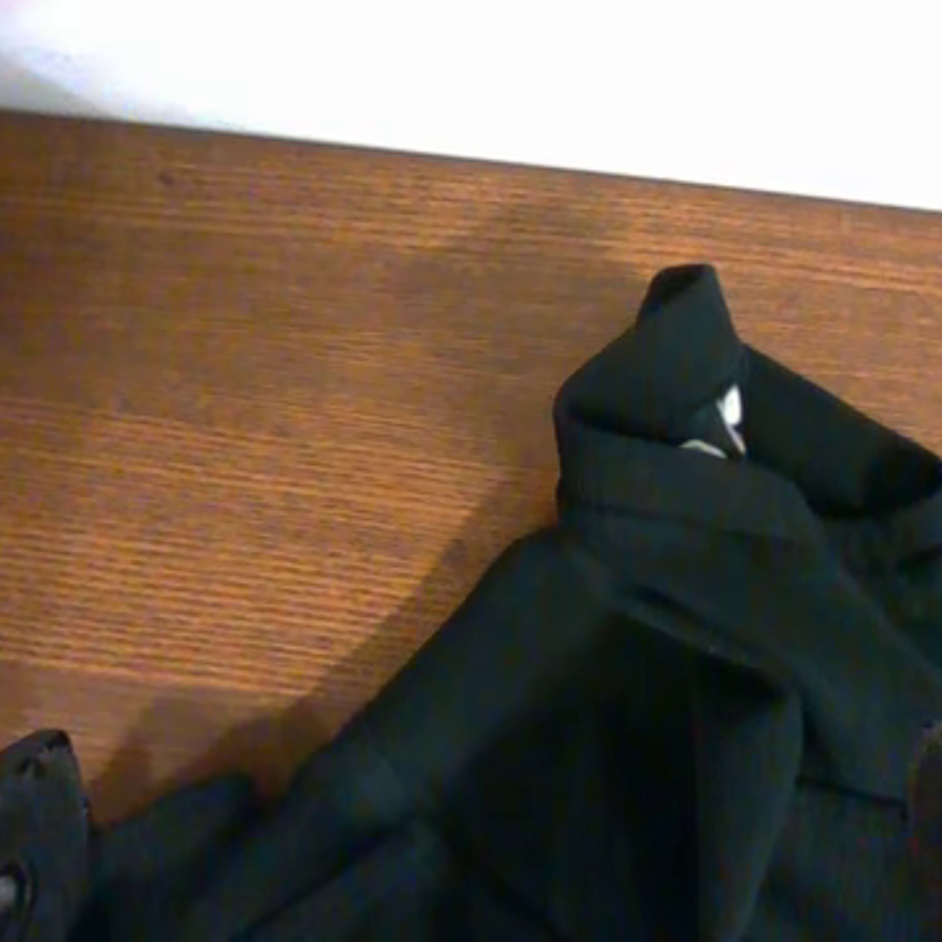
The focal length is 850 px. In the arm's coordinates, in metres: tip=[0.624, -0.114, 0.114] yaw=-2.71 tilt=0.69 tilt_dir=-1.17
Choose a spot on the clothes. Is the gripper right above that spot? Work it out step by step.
Clothes: pixel (713, 472)
Where the gripper would land: (485, 722)
Error right in the image ≈ 0.053 m
Error up in the image ≈ 0.058 m
Image right, in the arm's axes = (cos(yaw), sin(yaw)) = (cos(-2.71), sin(-2.71)) = (-0.908, -0.418)
Image up, in the arm's axes = (-sin(yaw), cos(yaw)) = (0.418, -0.908)
Move = error right * image right + error up * image up = 0.053 * (-0.908, -0.418) + 0.058 * (0.418, -0.908) = (-0.024, -0.075) m
Goal = tip + move = (0.624, -0.114) + (-0.024, -0.075) = (0.600, -0.189) m
Length of the move = sqrt((-0.024)^2 + (-0.075)^2) = 0.079 m
Lined up (within 0.02 m)? 0.079 >= 0.02, so no
